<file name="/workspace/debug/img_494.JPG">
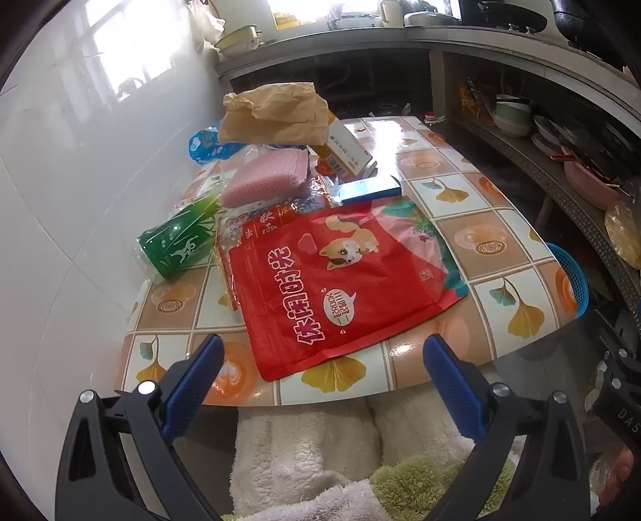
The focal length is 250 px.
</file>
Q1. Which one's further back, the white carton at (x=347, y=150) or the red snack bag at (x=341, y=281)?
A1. the white carton

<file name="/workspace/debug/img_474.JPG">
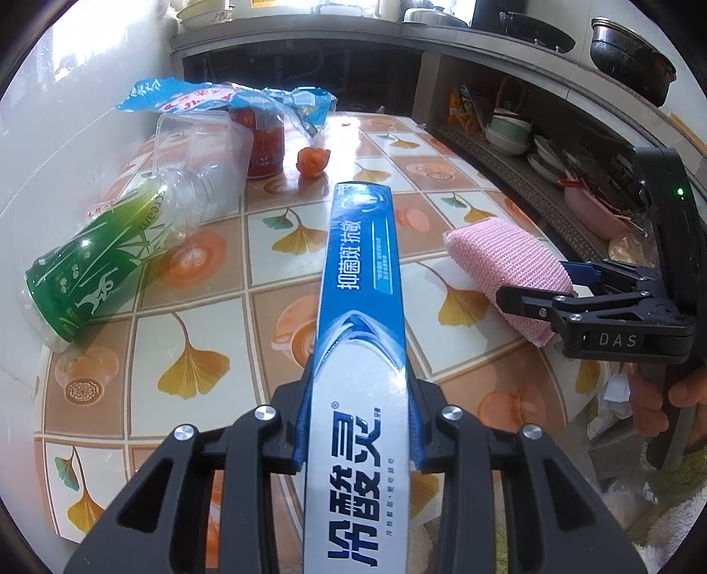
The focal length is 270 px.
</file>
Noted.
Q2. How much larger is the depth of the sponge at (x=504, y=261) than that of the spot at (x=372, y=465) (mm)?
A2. 89 millimetres

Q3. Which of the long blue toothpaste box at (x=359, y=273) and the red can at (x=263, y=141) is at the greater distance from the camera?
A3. the red can

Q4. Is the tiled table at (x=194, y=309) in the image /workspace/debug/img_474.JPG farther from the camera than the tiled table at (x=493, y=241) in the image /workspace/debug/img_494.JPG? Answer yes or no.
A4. no

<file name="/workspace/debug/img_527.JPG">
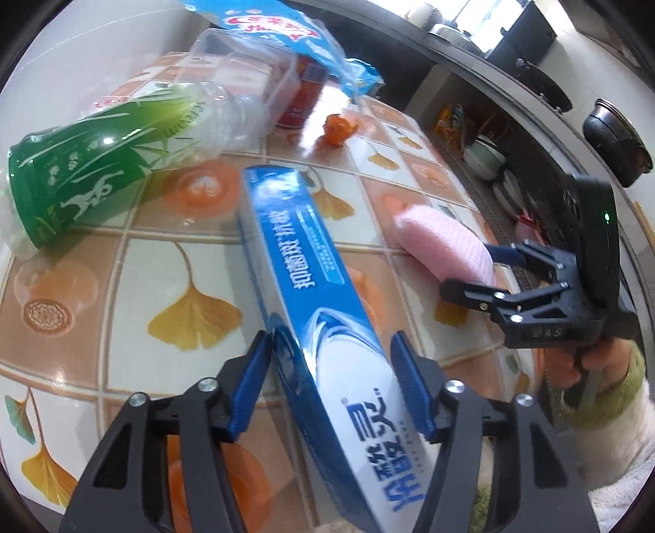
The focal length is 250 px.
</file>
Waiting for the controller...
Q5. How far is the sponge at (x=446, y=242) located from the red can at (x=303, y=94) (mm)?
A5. 202 millimetres

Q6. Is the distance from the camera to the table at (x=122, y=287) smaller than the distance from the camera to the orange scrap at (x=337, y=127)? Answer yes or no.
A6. yes

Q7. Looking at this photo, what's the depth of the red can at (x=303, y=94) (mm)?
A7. 212 millimetres

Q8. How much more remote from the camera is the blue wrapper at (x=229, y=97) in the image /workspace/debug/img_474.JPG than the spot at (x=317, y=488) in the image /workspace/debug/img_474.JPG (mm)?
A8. 113 millimetres

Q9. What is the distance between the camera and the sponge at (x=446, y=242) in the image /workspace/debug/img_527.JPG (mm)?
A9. 175 millimetres

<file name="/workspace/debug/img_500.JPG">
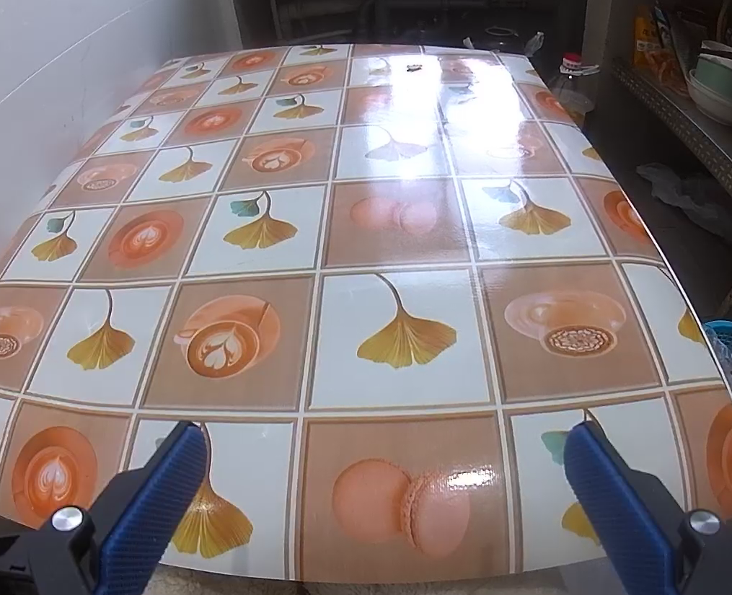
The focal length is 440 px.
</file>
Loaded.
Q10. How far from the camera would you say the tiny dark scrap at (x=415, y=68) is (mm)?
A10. 481 millimetres

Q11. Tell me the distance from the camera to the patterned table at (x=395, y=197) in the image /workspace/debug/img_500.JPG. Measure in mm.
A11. 314 millimetres

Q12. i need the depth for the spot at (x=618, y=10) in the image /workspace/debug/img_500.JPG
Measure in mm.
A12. 743 millimetres

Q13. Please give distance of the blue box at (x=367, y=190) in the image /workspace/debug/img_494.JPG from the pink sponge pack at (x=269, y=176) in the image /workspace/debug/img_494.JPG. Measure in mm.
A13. 109 millimetres

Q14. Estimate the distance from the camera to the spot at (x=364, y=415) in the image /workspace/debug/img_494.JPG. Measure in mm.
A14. 224 millimetres

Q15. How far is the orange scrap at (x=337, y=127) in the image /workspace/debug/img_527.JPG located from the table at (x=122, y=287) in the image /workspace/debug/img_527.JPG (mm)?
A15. 254 millimetres

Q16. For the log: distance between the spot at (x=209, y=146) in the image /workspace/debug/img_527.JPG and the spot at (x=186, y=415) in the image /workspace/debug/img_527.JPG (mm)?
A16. 162 millimetres

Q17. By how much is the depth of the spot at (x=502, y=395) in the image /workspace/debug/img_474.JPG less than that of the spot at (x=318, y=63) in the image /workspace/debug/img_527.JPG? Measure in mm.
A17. 24 millimetres

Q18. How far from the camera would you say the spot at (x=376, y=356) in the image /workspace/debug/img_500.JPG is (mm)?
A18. 225 millimetres

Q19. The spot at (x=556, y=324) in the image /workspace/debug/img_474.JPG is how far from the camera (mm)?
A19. 109 millimetres

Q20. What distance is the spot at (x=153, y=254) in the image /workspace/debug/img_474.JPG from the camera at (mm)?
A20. 169 millimetres

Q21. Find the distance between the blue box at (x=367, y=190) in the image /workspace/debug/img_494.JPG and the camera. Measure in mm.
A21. 265 millimetres

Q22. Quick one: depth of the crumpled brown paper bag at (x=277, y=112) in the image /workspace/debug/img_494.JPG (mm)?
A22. 280 millimetres

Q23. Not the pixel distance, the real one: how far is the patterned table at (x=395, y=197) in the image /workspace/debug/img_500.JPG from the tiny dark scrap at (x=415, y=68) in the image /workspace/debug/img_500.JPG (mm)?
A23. 266 millimetres

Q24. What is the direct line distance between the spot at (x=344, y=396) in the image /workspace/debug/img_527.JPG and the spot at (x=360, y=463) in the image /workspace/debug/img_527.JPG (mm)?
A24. 28 millimetres

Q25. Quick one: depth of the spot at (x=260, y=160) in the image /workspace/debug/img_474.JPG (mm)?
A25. 261 millimetres

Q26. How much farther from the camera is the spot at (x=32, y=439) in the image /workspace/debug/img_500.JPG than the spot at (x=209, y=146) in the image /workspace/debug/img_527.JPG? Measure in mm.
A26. 53 millimetres

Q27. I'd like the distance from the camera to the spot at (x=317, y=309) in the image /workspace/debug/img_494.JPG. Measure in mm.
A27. 211 millimetres

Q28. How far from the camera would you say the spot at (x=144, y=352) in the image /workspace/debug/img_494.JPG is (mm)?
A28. 225 millimetres

